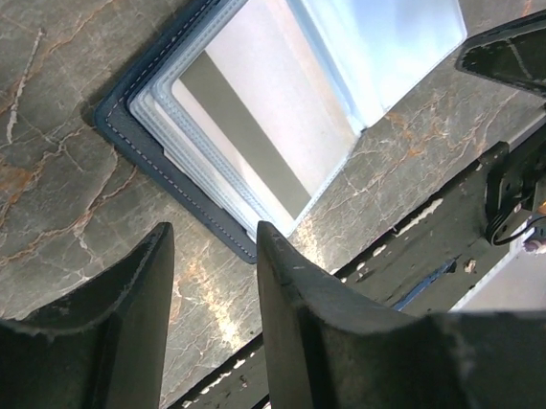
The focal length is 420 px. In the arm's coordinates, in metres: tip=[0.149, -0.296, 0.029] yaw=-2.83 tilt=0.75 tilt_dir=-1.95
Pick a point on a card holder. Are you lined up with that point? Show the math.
Card holder: at (312, 33)
Going straight down, the gripper lands at: (190, 214)
Offset right in the picture: about 0.046 m
Offset up in the picture: about 0.067 m
Picture right, in the arm's axes = (cos(yaw), sin(yaw)) = (cos(-2.83), sin(-2.83)) = (-0.952, -0.307)
Picture up, in the arm's axes = (-sin(yaw), cos(yaw)) = (0.307, -0.952)
Move = offset right * picture right + offset up * picture up = 0.046 * (-0.952, -0.307) + 0.067 * (0.307, -0.952) = (-0.023, -0.078) m
Goal = tip + move = (0.149, -0.296) + (-0.023, -0.078) = (0.126, -0.374) m
Length of the move = sqrt((-0.023)^2 + (-0.078)^2) = 0.081 m
Lined up (within 0.02 m)? 0.081 >= 0.02, so no
